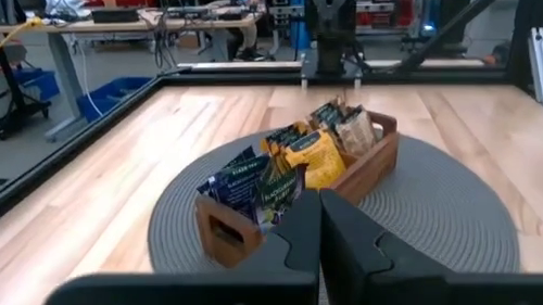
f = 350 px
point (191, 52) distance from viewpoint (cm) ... 382.0
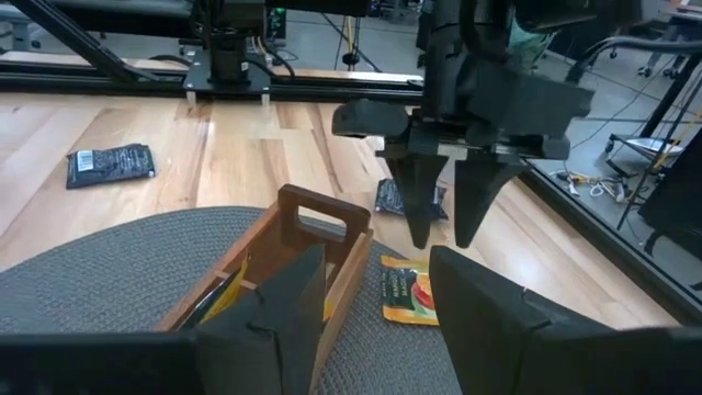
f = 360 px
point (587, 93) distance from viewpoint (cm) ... 20.3
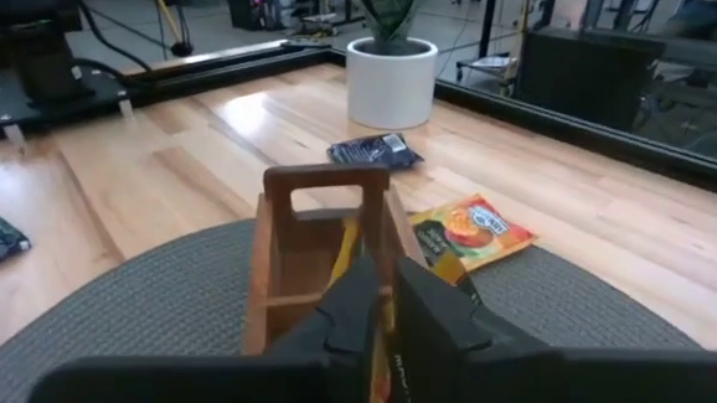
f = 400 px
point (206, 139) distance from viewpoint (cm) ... 40.2
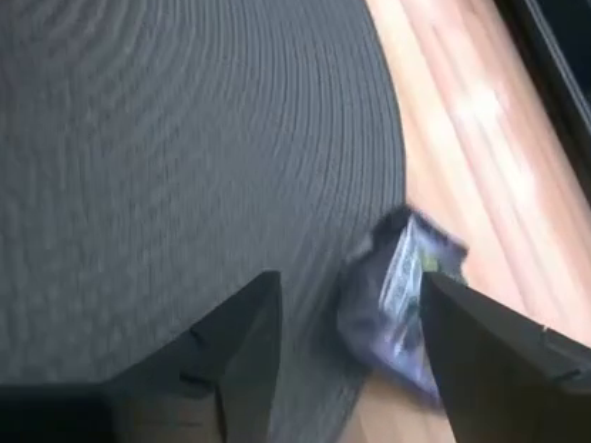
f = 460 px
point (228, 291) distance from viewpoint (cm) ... 12.2
